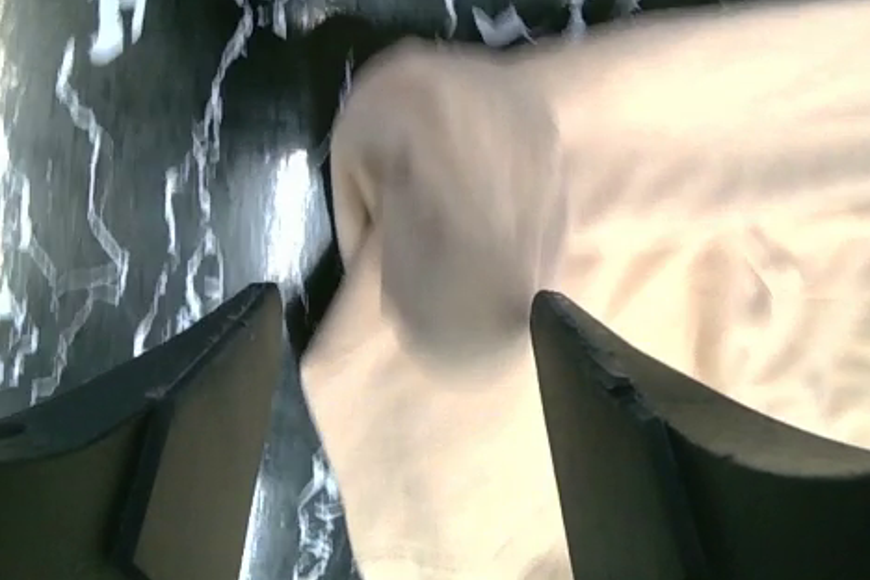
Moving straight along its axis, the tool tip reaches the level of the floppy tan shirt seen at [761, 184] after 9.1 cm.
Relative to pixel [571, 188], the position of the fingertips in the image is lower.
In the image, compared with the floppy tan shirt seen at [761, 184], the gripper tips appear lower.
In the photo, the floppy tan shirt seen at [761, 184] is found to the right of the gripper.
